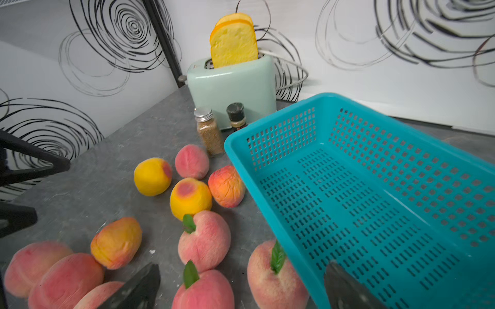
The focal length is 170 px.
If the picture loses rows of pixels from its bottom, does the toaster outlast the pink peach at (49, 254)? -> Yes
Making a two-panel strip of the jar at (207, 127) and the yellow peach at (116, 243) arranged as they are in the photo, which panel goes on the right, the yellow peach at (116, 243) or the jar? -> The jar
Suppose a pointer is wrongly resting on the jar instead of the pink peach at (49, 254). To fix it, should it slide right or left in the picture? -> Left
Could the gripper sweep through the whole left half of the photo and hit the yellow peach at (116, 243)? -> Yes
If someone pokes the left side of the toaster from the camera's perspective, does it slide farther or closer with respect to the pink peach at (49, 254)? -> Farther
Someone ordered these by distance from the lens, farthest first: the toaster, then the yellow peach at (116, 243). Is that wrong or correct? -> Correct
